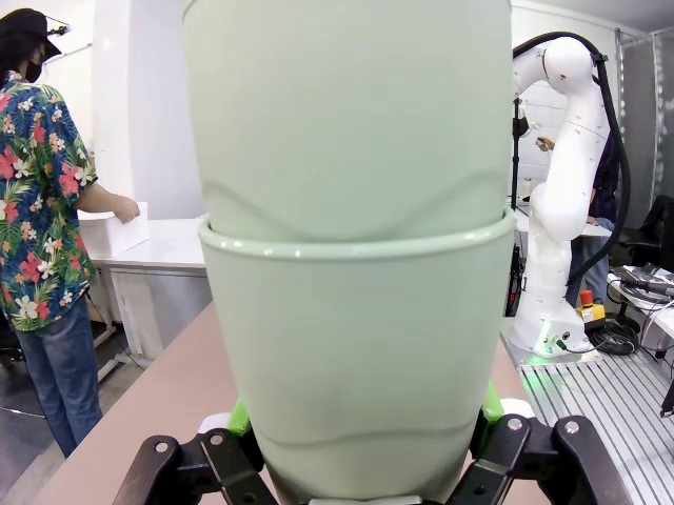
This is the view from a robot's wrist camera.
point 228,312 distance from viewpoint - 7.9cm
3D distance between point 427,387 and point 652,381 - 96.4cm
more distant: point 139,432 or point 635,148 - point 635,148
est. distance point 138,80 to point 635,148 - 421.4cm
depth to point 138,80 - 170.0cm
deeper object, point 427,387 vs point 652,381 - point 652,381
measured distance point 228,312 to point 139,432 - 47.5cm
